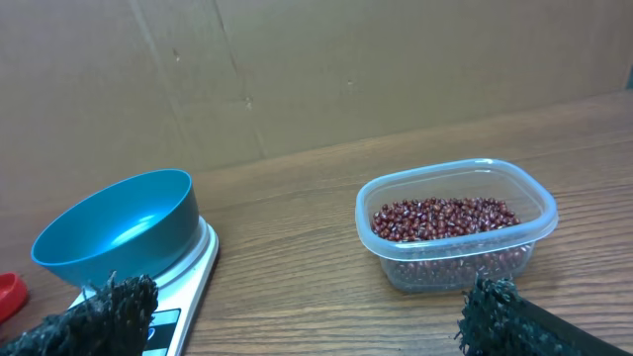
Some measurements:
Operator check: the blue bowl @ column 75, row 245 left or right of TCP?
Left

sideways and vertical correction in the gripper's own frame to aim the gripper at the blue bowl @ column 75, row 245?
Left by 0.281 meters, then down by 0.157 meters

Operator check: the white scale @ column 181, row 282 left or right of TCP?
Left

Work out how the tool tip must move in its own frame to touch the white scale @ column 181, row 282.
Left by 0.144 meters, then down by 0.176 meters, then forward by 0.193 meters

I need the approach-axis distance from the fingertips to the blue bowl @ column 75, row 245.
Approx. 0.231 meters

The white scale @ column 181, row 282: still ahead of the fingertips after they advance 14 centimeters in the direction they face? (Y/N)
Y

